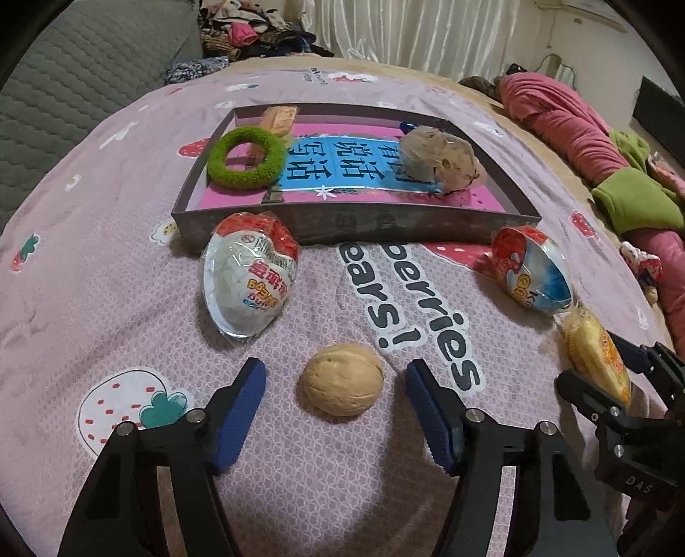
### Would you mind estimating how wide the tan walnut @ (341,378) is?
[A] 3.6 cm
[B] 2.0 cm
A

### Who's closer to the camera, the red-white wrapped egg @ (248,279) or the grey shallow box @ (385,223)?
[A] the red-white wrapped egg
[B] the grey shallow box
A

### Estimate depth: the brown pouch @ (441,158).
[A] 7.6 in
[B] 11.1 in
A

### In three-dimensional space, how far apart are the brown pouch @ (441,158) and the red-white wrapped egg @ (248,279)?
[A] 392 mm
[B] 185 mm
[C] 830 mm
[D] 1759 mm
B

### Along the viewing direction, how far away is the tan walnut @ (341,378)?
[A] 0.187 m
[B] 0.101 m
B

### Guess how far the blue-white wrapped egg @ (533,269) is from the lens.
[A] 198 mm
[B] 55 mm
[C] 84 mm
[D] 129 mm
D

